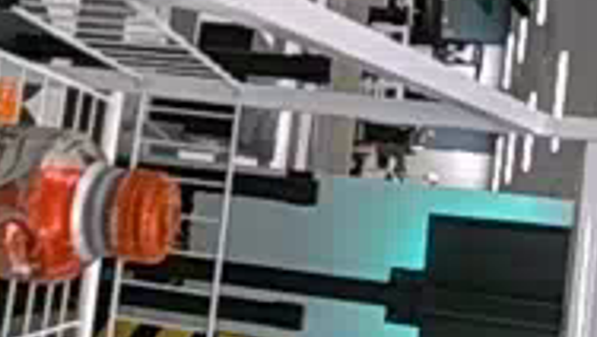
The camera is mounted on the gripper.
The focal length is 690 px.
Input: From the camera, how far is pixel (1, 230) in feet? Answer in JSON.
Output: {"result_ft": 0.9}
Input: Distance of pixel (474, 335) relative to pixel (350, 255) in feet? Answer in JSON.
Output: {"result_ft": 2.2}
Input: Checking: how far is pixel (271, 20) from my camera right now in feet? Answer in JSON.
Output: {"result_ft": 0.9}
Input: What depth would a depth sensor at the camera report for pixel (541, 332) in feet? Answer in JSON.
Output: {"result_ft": 4.5}
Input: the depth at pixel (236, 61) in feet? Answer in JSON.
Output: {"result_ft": 5.7}
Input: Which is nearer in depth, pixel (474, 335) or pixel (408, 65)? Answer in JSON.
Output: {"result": "pixel (408, 65)"}
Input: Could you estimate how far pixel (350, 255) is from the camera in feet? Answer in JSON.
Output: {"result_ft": 6.7}
